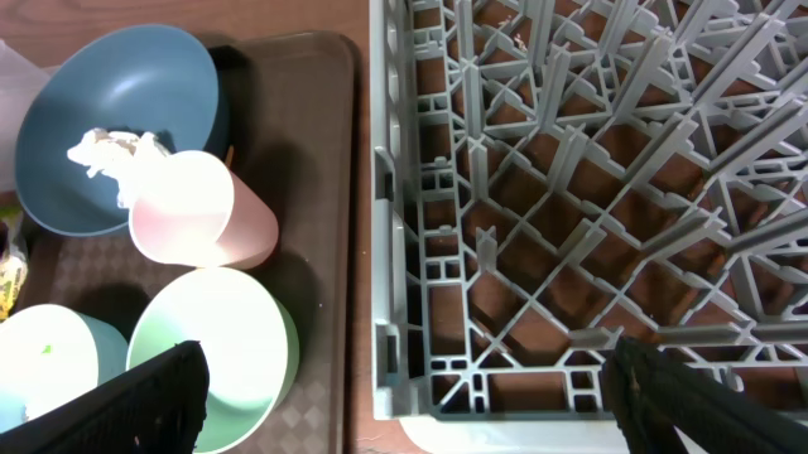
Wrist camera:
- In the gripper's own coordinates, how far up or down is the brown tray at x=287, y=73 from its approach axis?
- 0.041 metres up
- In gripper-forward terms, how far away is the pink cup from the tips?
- 0.197 metres
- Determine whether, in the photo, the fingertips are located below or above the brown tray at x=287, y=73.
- below
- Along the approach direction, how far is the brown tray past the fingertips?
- 0.335 metres
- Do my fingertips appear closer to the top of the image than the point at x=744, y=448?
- yes
